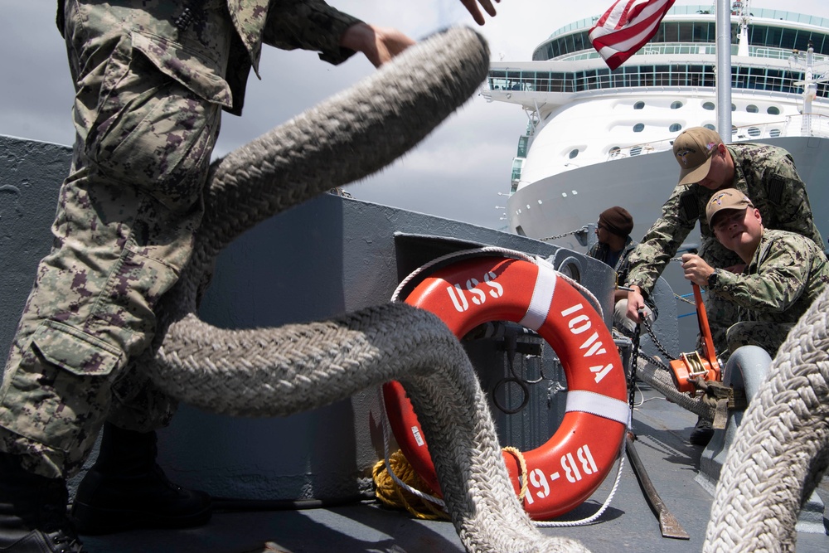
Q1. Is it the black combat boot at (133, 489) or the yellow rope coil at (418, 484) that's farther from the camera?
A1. The yellow rope coil.

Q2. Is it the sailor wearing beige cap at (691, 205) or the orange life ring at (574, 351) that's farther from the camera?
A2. The sailor wearing beige cap.

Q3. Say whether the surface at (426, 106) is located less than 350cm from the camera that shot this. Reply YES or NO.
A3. YES.

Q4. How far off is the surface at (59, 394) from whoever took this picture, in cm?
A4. 192.9cm.

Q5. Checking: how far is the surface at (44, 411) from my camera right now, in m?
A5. 1.922m.

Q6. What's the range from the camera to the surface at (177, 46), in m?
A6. 1.999m.

